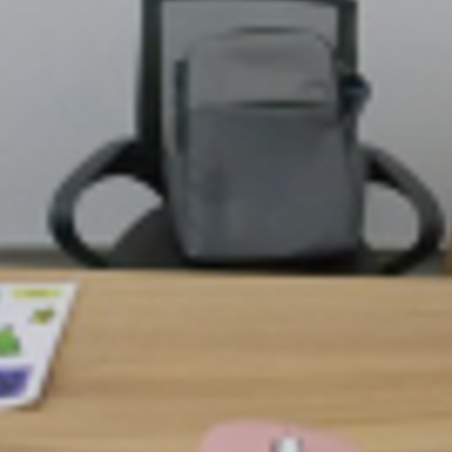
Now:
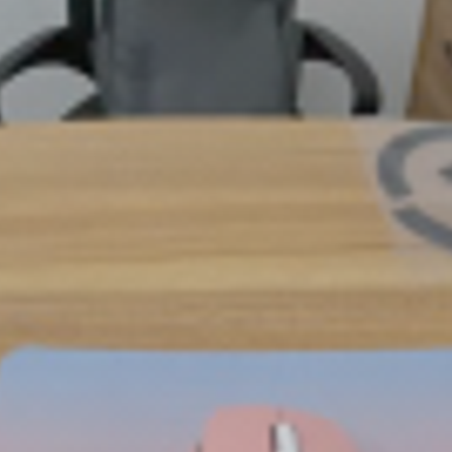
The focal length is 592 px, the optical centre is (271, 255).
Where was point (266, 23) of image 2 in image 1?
[335, 150]
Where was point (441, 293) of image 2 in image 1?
out of view
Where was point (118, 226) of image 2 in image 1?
[276, 391]
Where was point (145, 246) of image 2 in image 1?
[306, 412]
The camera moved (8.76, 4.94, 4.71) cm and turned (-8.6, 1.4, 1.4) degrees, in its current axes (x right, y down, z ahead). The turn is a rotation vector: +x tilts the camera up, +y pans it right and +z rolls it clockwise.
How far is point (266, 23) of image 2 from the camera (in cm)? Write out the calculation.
Match in image 1: (335, 150)
Lens distortion: too large to triangulate
Estimated depth: about 91.7 cm
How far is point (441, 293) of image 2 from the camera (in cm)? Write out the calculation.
Match in image 1: out of view, so can't triangulate
Estimated depth: about 31.9 cm
